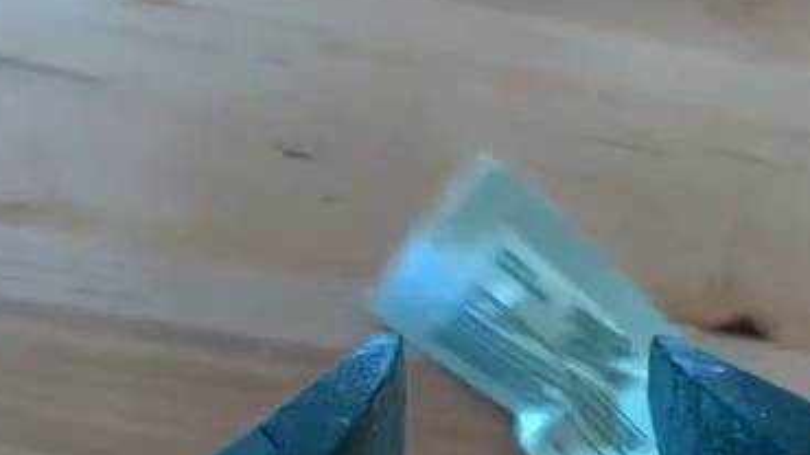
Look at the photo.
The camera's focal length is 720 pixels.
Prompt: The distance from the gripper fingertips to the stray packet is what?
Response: 0.6in

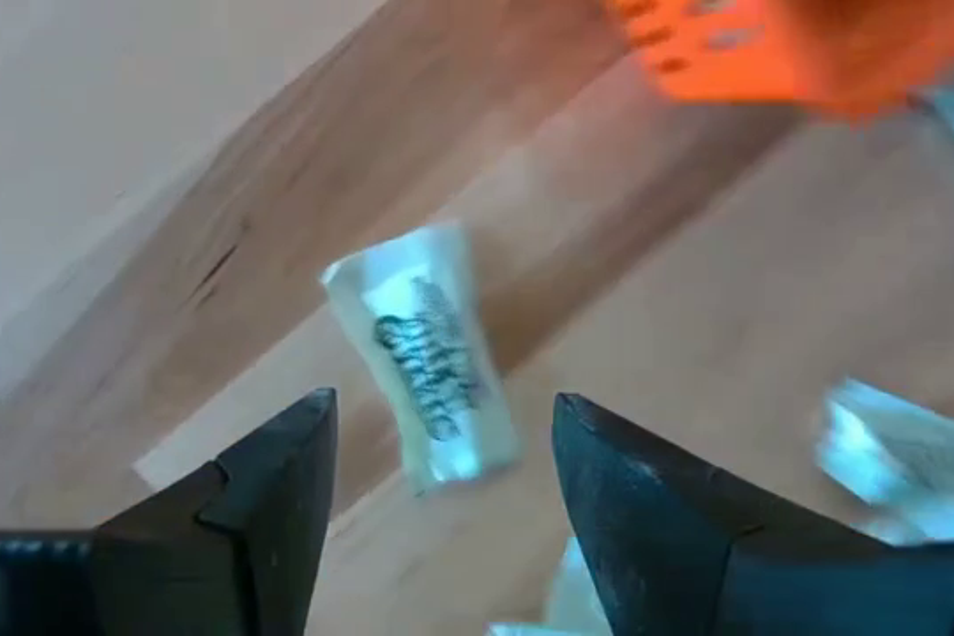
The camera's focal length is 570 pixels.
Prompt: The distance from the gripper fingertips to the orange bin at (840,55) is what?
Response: 3.4in

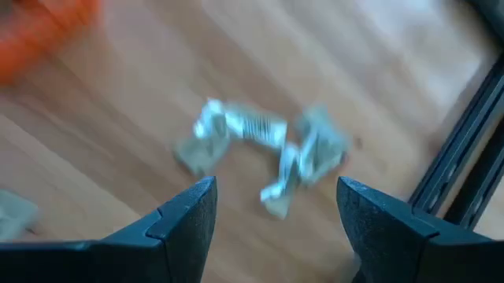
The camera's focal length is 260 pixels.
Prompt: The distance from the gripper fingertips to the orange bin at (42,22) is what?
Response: 8.2in

